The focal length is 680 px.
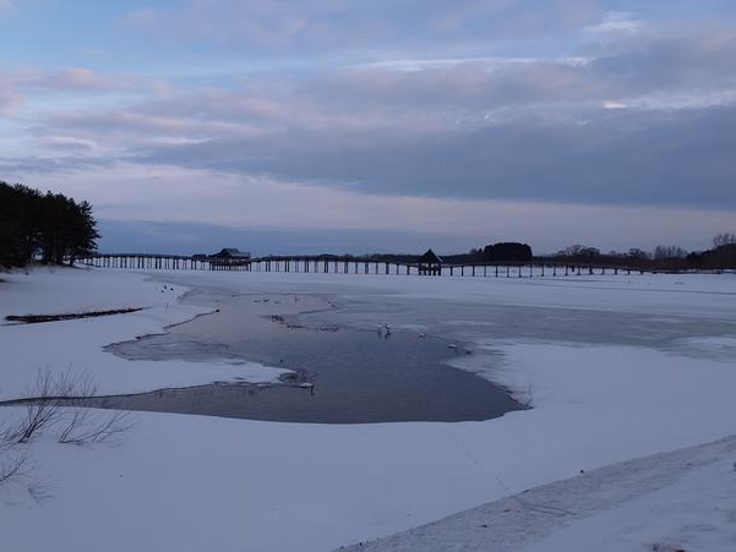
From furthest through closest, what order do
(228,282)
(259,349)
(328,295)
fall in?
(228,282), (328,295), (259,349)

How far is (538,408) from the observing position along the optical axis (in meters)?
11.7

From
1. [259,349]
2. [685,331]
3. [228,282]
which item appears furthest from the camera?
[228,282]

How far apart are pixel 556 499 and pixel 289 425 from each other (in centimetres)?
427

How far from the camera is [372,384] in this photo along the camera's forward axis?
1358 cm

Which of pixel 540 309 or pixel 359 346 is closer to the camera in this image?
pixel 359 346

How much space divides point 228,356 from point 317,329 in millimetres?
7093

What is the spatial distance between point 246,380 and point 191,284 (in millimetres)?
45337

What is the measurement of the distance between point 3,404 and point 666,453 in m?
9.68

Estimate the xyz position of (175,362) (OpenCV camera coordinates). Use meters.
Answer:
(-4.42, 2.00, 15.36)

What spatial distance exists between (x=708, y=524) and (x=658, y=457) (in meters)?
3.59

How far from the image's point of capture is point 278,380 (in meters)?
13.7

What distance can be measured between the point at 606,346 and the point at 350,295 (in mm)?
27306

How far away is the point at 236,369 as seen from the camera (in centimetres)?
1488

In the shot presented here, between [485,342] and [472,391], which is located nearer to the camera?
[472,391]

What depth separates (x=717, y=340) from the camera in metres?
20.9

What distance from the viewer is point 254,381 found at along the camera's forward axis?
1354cm

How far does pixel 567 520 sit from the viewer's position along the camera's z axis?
558 centimetres

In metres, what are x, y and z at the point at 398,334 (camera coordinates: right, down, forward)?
(0.99, 1.93, 22.36)

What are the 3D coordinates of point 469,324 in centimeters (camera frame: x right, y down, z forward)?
(380, 185, 2577)

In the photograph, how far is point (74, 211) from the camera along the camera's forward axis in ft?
250

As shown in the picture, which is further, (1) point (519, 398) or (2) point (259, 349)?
(2) point (259, 349)

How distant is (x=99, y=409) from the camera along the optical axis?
9.80 m
